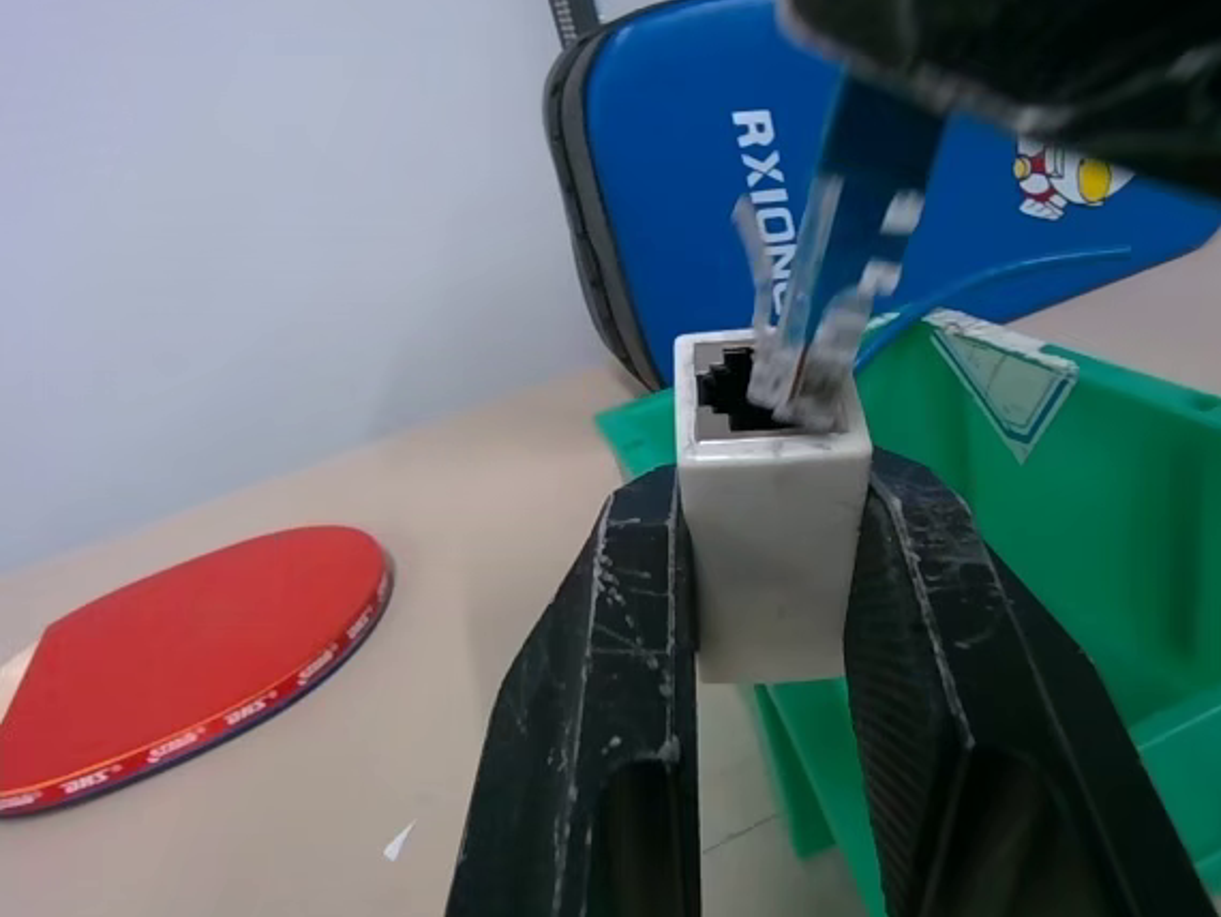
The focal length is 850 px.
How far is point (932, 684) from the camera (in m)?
0.060
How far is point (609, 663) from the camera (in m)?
0.062
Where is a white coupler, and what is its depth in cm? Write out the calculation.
Position in the image: (770, 510)
Opposite edges: (684, 510), (862, 502)
Span in pixels = √((862 - 684)² + (510 - 502)²) = 178 px
Physical span ≈ 1.6 cm
Distance from the camera = focal length × physical span / span in pixels = 850 × 1.6 / 178 = 7.6 cm
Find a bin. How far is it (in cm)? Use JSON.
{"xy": [1198, 560], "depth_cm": 19.1}
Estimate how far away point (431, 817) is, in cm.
24.4
